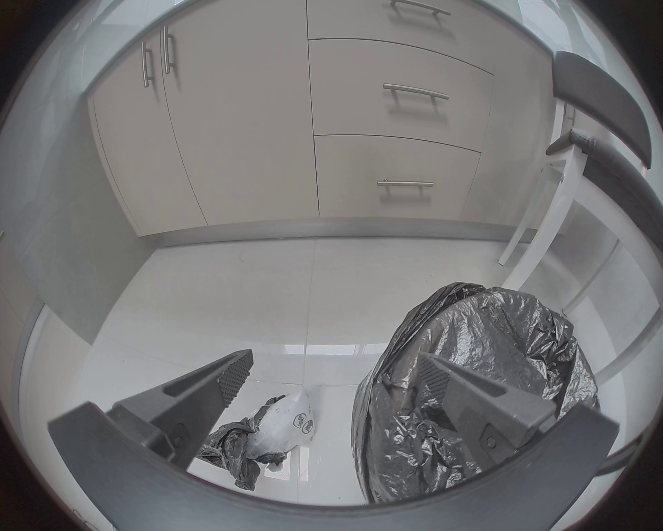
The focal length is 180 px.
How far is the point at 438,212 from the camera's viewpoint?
487 millimetres

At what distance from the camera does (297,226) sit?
0.598m

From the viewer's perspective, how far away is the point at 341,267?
522 millimetres

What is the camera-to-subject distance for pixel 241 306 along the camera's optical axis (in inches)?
16.76

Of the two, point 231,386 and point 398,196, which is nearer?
point 231,386

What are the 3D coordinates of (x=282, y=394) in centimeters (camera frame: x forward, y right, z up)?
(27.6, -8.8, -23.5)

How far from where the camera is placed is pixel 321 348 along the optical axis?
0.350 meters

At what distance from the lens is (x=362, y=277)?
0.491 meters

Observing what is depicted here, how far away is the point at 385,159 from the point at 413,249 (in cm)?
31.0

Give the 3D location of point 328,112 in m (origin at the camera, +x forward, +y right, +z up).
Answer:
(0.318, -0.006, 0.337)

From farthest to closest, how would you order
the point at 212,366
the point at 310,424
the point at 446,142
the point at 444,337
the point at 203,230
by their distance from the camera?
1. the point at 203,230
2. the point at 446,142
3. the point at 310,424
4. the point at 444,337
5. the point at 212,366

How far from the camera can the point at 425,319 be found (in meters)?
0.132

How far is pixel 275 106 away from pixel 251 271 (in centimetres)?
44.2

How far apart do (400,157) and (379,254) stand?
291 mm

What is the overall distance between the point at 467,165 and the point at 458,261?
0.304 meters

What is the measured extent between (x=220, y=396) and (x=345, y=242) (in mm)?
573

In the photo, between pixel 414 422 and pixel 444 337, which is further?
pixel 444 337

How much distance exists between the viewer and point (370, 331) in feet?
1.237

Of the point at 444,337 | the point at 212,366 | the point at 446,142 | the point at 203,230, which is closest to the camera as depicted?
the point at 212,366

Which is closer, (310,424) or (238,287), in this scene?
(310,424)

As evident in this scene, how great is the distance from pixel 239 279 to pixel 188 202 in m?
0.302

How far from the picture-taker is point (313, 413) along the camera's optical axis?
0.845ft

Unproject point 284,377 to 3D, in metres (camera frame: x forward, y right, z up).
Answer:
(0.306, -0.092, -0.217)
